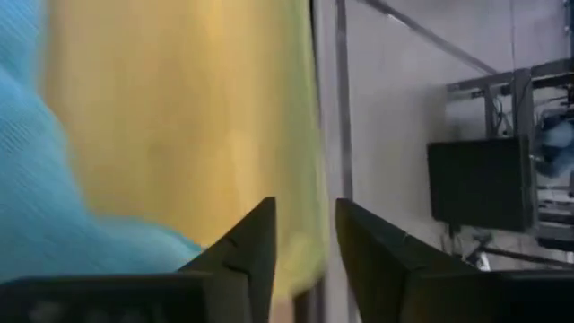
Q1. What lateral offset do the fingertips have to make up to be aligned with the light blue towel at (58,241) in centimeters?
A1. 9.4 cm left

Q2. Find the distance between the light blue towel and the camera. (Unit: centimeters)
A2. ~10.6 cm

